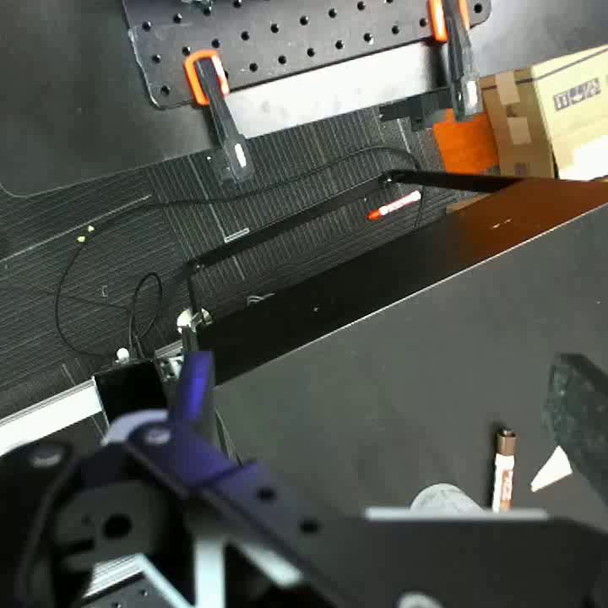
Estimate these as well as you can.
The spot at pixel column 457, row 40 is 3.0 centimetres above the work surface.
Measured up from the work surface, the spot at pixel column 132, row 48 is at 0.0 centimetres.
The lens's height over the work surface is 53.8 centimetres.
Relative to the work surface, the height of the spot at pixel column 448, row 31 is 2.1 centimetres.
